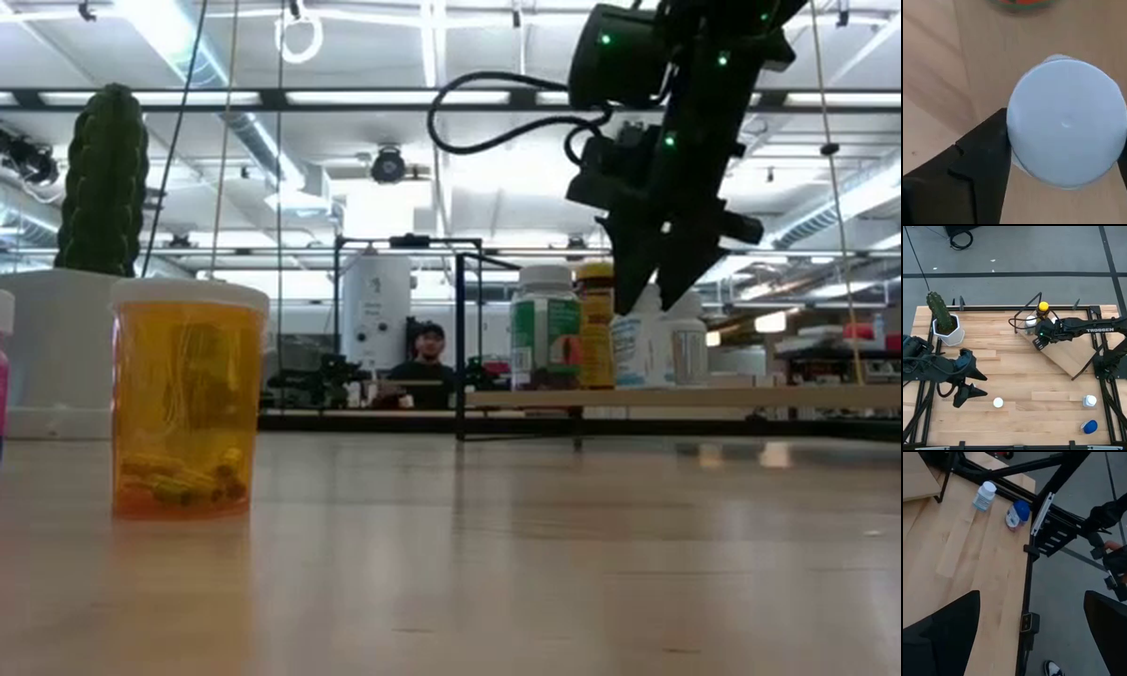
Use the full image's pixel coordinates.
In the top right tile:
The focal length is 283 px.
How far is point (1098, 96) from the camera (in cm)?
9.1
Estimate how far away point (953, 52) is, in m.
0.22
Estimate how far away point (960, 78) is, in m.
0.22
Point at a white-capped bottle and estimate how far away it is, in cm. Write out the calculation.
Location: (1066, 121)
Endpoints: (1043, 180), (1090, 64)
Apparent span = sqrt((1090 - 1043)^2 + (180 - 64)^2) = 125 px
Actual span: about 3.9 cm
Distance = focal length * actual span / apparent span = 283 * 3.9 / 125 = 8.8 cm
